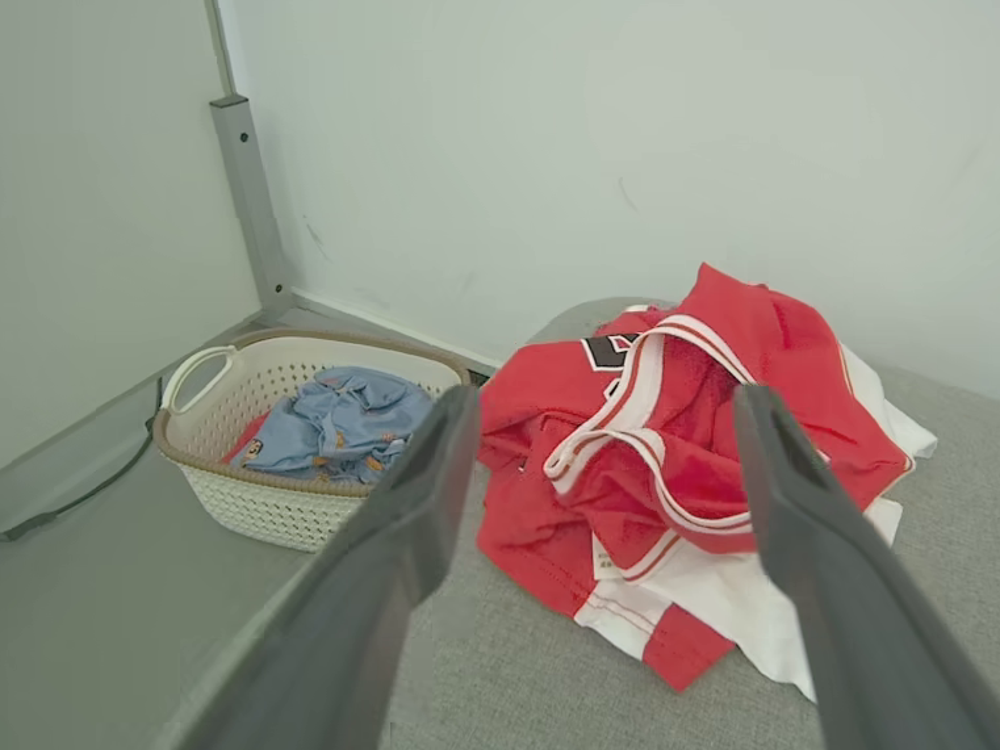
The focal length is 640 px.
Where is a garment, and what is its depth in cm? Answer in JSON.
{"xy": [615, 529], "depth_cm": 28.1}
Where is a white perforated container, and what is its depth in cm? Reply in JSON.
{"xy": [281, 510], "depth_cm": 62.8}
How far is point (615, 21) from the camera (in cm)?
59.1
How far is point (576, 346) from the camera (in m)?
0.336
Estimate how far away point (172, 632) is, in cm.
59.3
